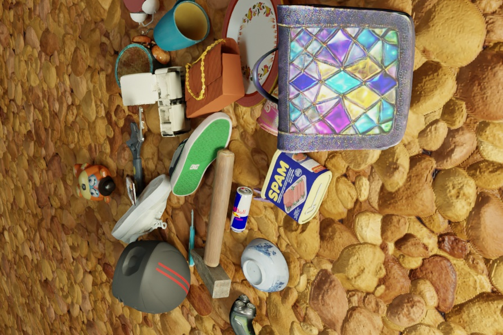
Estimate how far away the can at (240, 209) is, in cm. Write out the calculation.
Edge pixels: (246, 186), (236, 232)
Actual size parallel to the image plane: about 9.6 cm
Size in pixels = sqrt((246 - 236)^2 + (232 - 186)^2) = 47 px
Focal length: about 520 px
Depth = focal length * actual size / size in pixels = 520 * 9.6 / 47 = 106.2 cm
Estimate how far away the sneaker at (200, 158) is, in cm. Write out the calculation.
Edge pixels: (226, 114), (172, 192)
Actual size parallel to the image plane: about 20.1 cm
Size in pixels = sqrt((226 - 172)^2 + (192 - 114)^2) = 95 px
Depth = focal length * actual size / size in pixels = 520 * 20.1 / 95 = 110.0 cm
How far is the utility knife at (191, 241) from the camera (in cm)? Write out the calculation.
Edge pixels: (192, 210), (191, 266)
Actual size parallel to the image plane: about 13.3 cm
Size in pixels = sqrt((192 - 191)^2 + (266 - 210)^2) = 56 px
Depth = focal length * actual size / size in pixels = 520 * 13.3 / 56 = 123.5 cm
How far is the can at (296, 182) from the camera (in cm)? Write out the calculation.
Edge pixels: (307, 156), (283, 211)
Actual size parallel to the image plane: about 10.8 cm
Size in pixels = sqrt((307 - 283)^2 + (211 - 156)^2) = 60 px
Depth = focal length * actual size / size in pixels = 520 * 10.8 / 60 = 93.6 cm
